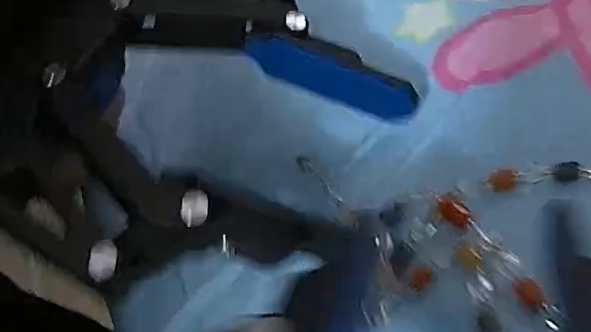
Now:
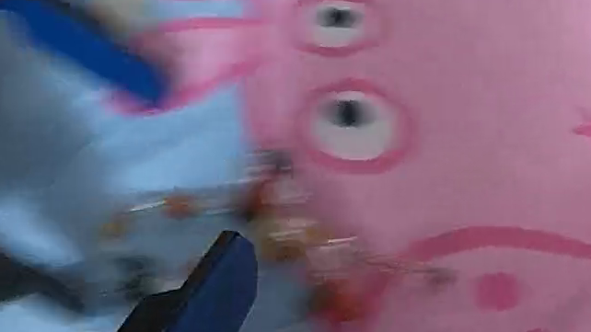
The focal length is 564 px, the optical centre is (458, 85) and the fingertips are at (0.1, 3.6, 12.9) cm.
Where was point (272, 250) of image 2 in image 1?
out of view
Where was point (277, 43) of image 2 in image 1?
[584, 16]
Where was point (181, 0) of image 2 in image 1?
out of view
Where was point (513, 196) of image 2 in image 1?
out of view
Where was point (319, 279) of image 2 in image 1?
out of view
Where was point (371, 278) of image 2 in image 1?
out of view
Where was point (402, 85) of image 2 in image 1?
out of view
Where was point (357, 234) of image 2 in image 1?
out of view
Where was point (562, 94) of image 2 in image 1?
out of view
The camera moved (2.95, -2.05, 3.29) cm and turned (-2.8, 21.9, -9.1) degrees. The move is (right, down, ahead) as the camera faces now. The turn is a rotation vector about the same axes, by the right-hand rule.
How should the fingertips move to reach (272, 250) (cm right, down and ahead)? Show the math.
Same point in image 1: out of view, so can't triangulate
Depth ~ 12.4 cm
Right of the camera ~ -4.4 cm
Down from the camera ~ 3.9 cm
From the fingertips = (right, down, depth) - fingertips = (-4.4, 3.9, 12.4) - (0.1, 3.6, 12.9) = (-4.5, 0.3, -0.5) cm
Between the fingers? maybe
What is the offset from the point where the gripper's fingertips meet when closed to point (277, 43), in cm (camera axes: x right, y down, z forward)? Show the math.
Same point in image 1: (584, 16)
Lens distortion: too large to triangulate
Depth ~ 17.1 cm
Right of the camera ~ -5.7 cm
Down from the camera ~ -1.3 cm
From the fingertips = (right, down, depth) - fingertips = (-5.7, -1.3, 17.1) - (0.1, 3.6, 12.9) = (-5.8, -4.9, 4.2) cm
Between the fingers? no
